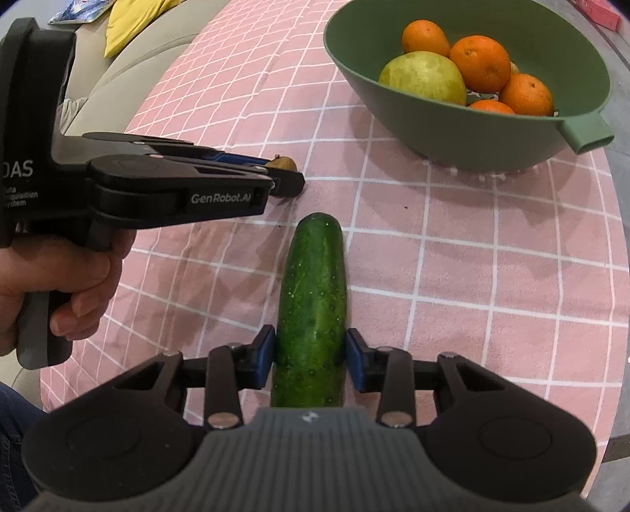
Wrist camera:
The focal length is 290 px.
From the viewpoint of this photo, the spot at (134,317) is 9.5 inches away.
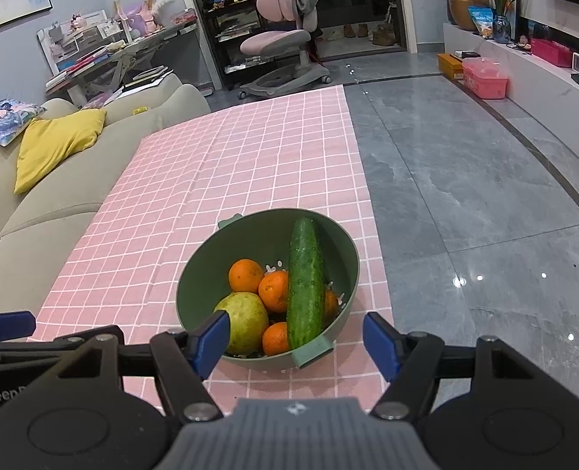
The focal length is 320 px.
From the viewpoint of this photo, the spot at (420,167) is 47.3 inches away.
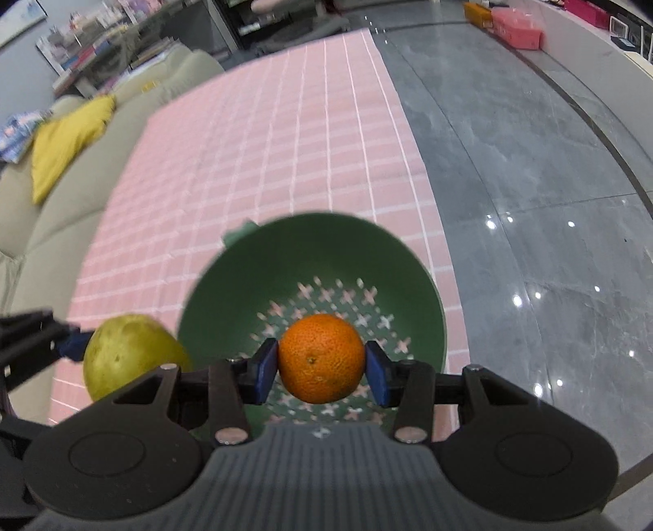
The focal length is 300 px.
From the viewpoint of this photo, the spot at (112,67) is 46.4 inches away.
